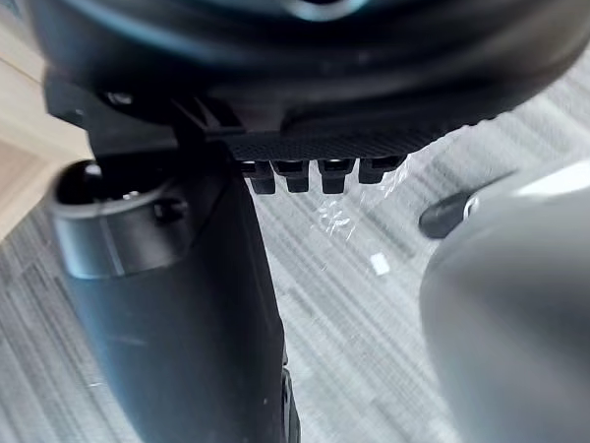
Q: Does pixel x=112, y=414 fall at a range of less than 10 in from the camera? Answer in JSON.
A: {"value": false}
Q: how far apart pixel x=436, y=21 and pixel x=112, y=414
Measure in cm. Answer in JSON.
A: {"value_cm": 85.5}
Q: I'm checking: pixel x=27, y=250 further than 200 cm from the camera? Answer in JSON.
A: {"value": false}
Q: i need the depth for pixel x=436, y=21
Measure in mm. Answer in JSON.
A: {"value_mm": 45}
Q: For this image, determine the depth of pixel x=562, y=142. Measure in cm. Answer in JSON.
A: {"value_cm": 54.4}
